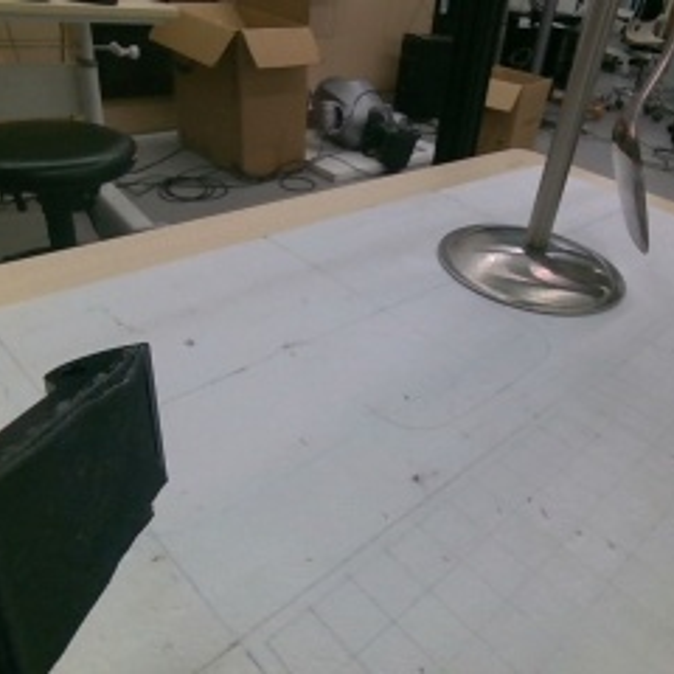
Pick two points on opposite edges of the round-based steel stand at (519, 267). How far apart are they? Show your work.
Real size ≈ 14.3 cm
Opposite edges: (442, 250), (623, 291)
Size in the image = √((623 - 442)² + (291 - 250)²) = 186 px
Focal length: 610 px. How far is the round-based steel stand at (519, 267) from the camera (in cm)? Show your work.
Distance from the camera = focal length × real size / size in the image = 610 × 14.3 / 186 = 46.9 cm
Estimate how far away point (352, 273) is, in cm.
44.3
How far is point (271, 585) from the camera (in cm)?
22.9
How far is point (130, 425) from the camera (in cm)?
7.8
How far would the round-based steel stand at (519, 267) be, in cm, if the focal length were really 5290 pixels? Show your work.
Distance from the camera = focal length × real size / size in the image = 5290 × 14.3 / 186 = 406.7 cm
